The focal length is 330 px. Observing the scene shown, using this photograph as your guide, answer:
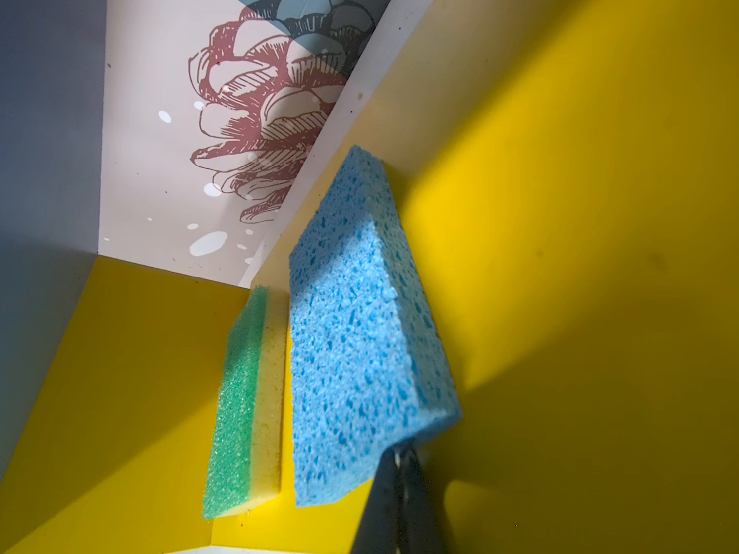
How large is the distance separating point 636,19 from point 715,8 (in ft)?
0.045

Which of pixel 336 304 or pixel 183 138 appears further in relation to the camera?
pixel 183 138

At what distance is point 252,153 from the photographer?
0.377 meters

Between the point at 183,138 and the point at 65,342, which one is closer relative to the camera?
the point at 65,342

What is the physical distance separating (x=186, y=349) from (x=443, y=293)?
0.896 feet

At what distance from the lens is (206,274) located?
0.522 meters

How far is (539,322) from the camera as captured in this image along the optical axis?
74mm

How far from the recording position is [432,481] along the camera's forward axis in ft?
0.296

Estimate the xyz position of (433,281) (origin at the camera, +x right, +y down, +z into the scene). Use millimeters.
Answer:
(21, 1, 108)

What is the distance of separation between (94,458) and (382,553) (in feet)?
0.872

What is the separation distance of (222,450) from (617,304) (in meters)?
0.215

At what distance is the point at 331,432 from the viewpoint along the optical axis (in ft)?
0.364

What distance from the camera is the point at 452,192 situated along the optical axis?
0.360 feet

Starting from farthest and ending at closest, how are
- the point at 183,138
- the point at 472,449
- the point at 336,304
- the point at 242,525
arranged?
the point at 183,138, the point at 242,525, the point at 336,304, the point at 472,449

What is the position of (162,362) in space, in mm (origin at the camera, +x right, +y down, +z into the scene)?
(-165, 65, 289)

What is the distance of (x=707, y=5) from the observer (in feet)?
0.185

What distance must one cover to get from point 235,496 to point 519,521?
151mm

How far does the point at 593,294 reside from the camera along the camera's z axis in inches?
2.54

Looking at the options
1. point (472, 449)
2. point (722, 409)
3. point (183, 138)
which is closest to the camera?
point (722, 409)

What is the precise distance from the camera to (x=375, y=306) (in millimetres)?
108

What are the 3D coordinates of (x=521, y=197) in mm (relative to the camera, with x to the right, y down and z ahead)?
(40, -19, 84)

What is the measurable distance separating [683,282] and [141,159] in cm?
45.7

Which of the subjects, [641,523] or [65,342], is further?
[65,342]
